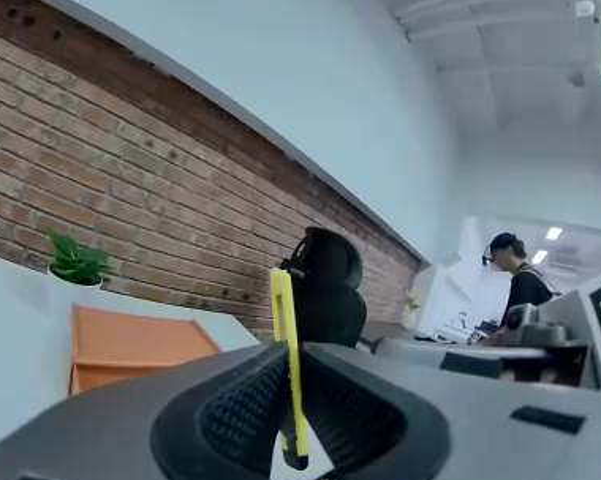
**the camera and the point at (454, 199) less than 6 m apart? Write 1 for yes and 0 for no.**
1

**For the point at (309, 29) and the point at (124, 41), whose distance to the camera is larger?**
The point at (309, 29) is further.

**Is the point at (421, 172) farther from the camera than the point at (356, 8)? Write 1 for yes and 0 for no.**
1

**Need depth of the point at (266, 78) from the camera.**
About 0.757 m.

